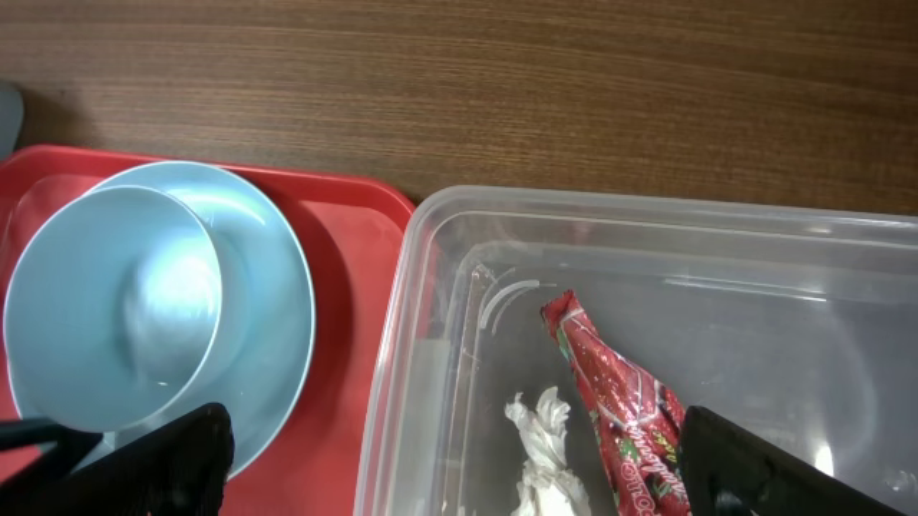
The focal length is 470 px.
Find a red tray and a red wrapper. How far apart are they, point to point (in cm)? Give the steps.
Red tray: at (349, 214), depth: about 26.6 cm
Red wrapper: at (636, 409), depth: about 21.3 cm
Offset across the image: about 17.2 cm
Depth offset = 26.6 - 21.3 = 5.3 cm
Straight-line distance = sqrt(offset across the image^2 + depth offset^2) = sqrt(17.2^2 + 5.3^2) = 18.0 cm
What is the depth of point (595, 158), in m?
0.256
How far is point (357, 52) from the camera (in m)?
0.286
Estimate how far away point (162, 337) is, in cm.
26.8
